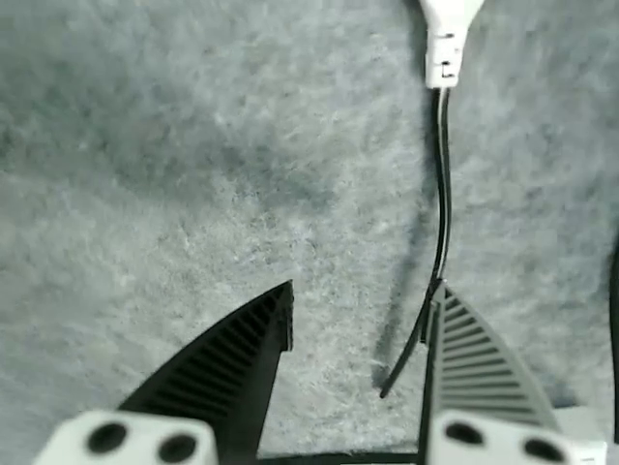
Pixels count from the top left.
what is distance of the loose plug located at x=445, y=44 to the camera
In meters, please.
About 0.124 meters.

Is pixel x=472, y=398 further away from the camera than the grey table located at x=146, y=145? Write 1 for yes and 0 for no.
0

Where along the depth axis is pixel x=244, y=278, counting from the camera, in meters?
0.165 meters.

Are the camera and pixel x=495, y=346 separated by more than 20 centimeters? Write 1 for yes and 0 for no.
0

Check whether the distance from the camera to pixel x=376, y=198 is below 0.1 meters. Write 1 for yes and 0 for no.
0

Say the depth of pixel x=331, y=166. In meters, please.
Maybe 0.144 meters.

